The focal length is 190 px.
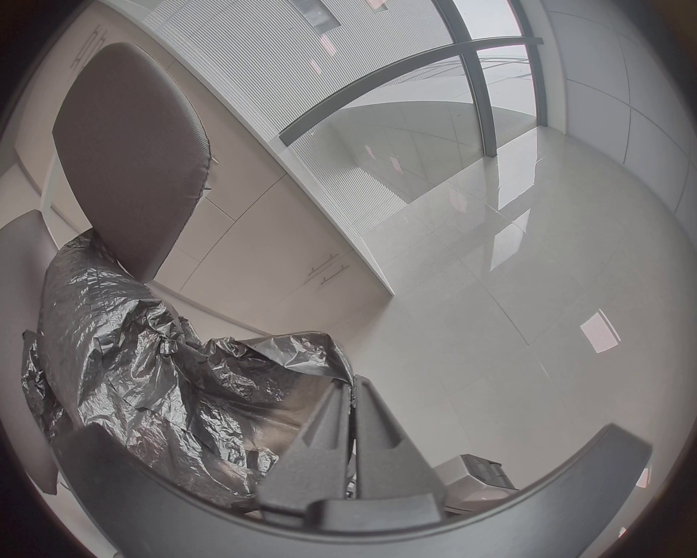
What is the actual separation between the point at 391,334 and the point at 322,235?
595 millimetres

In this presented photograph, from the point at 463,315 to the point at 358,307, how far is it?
21.38 inches

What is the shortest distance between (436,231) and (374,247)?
0.424 metres

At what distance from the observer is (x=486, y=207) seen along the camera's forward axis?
95.8 cm

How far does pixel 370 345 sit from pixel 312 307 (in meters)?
0.358

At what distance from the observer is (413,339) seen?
853 millimetres

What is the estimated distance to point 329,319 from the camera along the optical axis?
1046 millimetres

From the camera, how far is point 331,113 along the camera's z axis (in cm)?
68.1

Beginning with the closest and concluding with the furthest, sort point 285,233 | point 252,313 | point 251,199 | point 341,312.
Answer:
point 251,199 < point 285,233 < point 252,313 < point 341,312

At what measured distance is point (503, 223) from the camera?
85.5 centimetres

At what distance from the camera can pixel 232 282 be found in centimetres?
67.8

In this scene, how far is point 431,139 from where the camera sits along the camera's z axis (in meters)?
0.976

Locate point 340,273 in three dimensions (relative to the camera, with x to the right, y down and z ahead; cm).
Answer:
(-3.4, -2.7, 81.5)

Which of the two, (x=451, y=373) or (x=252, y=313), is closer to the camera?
(x=451, y=373)

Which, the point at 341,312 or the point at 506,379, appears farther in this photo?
the point at 341,312

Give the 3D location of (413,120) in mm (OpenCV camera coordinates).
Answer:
(381, -932, 862)

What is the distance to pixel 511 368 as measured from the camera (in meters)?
0.561

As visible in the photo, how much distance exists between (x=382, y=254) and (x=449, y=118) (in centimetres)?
102.9

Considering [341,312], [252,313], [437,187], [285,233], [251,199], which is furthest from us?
[437,187]

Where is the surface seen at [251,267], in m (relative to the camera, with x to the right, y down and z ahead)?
(-0.363, -0.046, 0.657)

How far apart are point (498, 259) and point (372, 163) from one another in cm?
87.7

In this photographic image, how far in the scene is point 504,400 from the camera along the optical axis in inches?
20.34

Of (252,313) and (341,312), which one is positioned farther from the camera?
(341,312)
